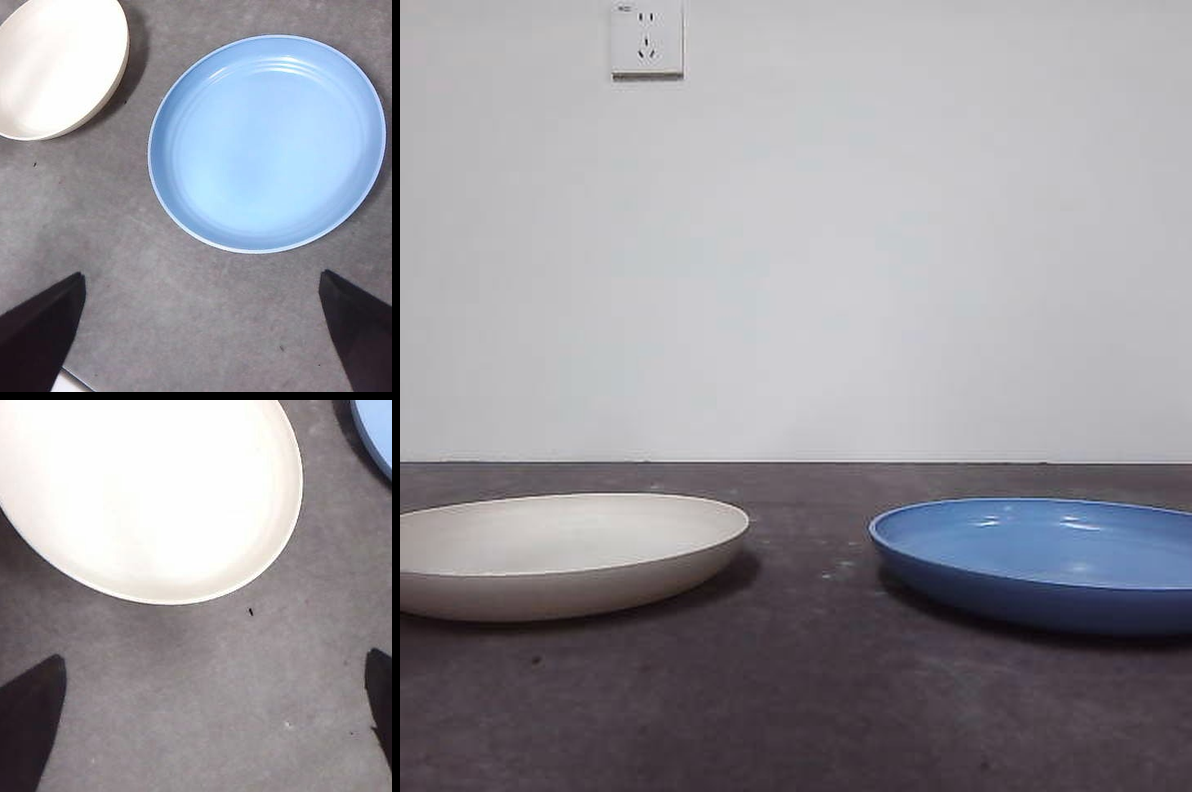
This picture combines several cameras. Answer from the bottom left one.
Must the jaws be moved left so they line up with the white plate near 141,457? Write 1 for yes and 0 for no.
1
fingertips to the white plate near 141,457, forward component along the gripper's axis only, in millimetres?
234 mm
Tool frame: the white plate near 141,457's up/down offset from the tool axis, in millimetres?
Up by 8 mm
